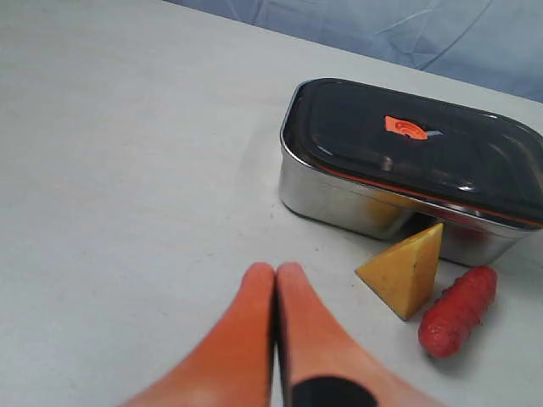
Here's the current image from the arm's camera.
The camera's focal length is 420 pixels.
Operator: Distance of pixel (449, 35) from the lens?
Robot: That's 66.0 cm.
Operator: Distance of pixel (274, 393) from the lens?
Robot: That's 24.5 cm.
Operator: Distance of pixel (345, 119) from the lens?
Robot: That's 33.6 cm.
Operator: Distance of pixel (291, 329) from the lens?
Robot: That's 8.2 cm.
